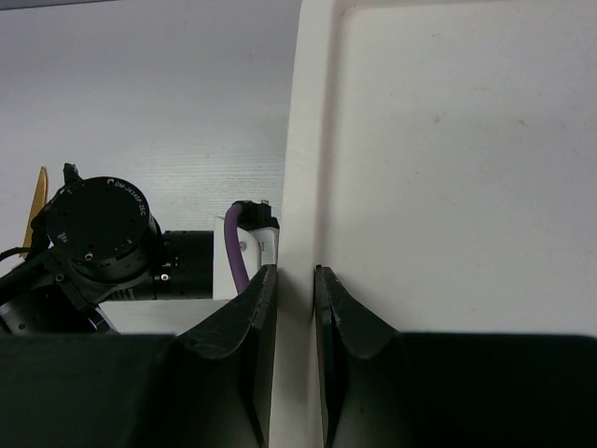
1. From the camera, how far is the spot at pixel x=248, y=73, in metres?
0.433
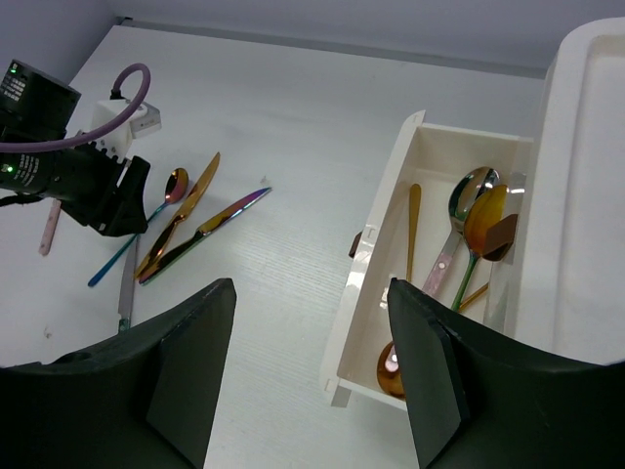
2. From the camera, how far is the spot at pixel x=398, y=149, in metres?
0.347
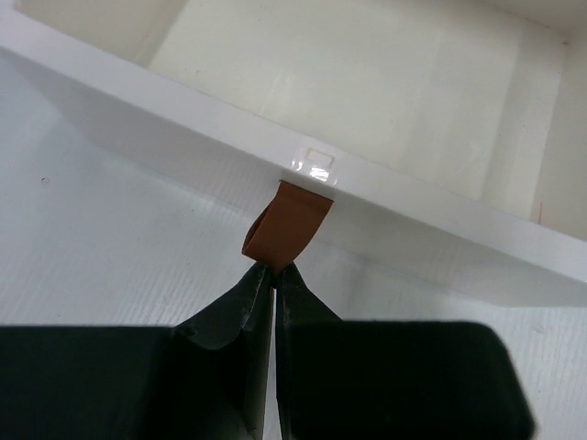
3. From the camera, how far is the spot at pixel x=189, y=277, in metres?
0.174
